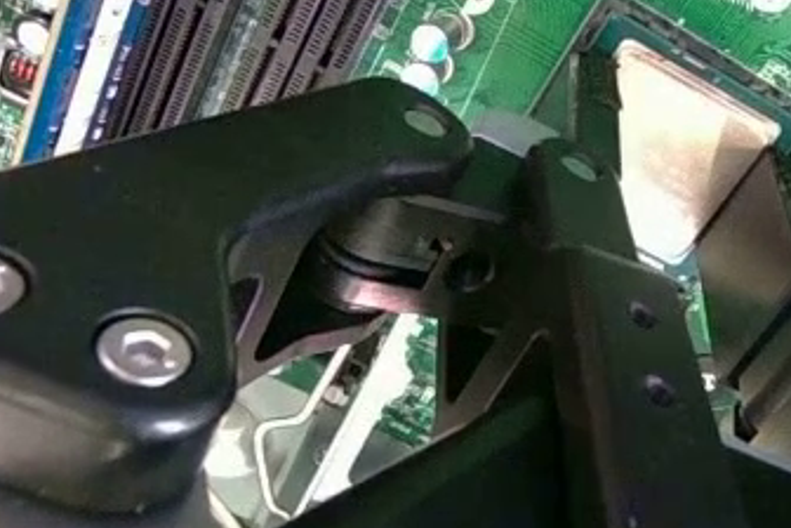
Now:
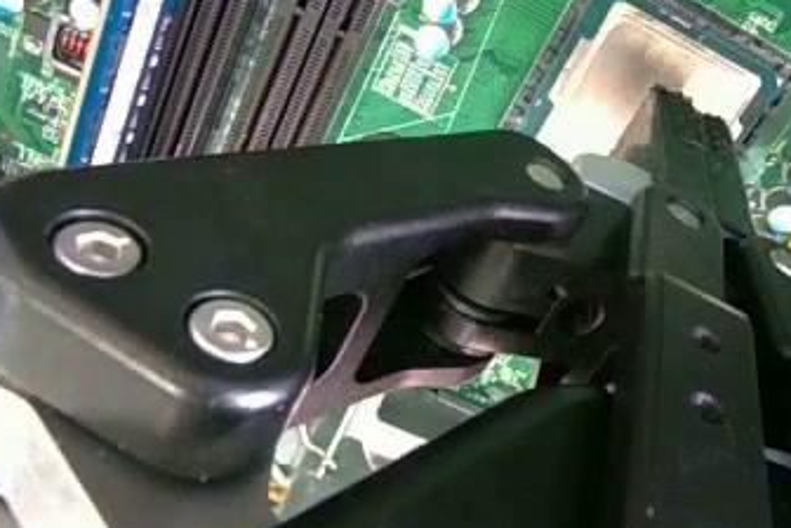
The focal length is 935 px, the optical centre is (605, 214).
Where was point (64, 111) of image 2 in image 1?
[12, 140]
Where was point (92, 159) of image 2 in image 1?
hidden
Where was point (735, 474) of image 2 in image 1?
on the gripper
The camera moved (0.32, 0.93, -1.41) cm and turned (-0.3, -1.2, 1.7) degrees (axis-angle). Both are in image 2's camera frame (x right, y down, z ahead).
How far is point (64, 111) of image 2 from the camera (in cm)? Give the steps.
Match in image 1: (12, 140)
Lens distortion: small
Corrected for the turn = (12, 140) rotated by (0.3, 1.2, -1.7) degrees = (37, 153)
Shift in y = 153 − 111 = 42 px
Pixels from centre = 153 − 214 = -61 px
Depth = (focal length × move down − pixels from centre × move ahead) / shift = (935 × 0.93 − (-61) × (-1.41)) / 42 = (869.55 − 86.01) / 42 = 783.54 / 42 = 18.7 cm
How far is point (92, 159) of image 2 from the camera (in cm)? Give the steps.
Match in image 1: hidden, so can't triangulate
Depth ≈ 16.0 cm
